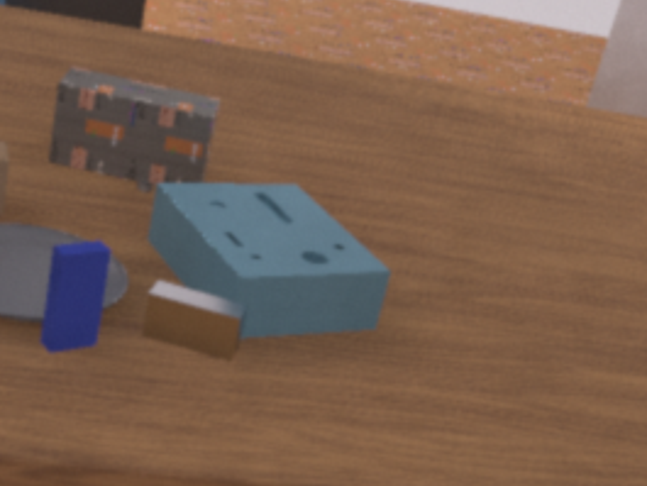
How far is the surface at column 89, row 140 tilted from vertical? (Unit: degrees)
0 degrees.
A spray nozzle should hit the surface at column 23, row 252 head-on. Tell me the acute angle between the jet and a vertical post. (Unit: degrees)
2 degrees.
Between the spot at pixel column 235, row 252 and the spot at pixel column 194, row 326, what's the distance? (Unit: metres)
0.080 metres.
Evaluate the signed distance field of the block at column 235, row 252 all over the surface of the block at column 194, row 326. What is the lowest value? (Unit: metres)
0.009 metres.
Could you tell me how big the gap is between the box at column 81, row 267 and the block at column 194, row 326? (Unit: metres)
0.041 metres.
